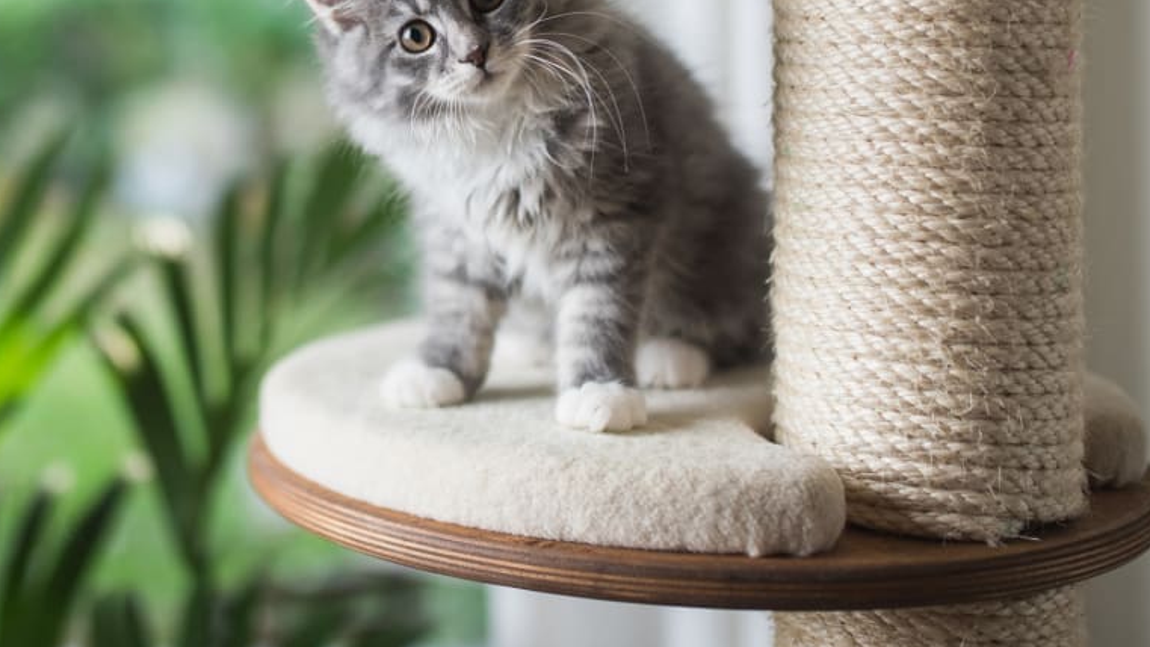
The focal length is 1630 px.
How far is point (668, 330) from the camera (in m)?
0.714
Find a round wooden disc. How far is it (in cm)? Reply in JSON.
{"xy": [733, 579], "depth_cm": 53.4}
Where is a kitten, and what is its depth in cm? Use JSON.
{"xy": [537, 154], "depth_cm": 65.7}
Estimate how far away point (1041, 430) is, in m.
0.581
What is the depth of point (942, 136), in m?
0.577
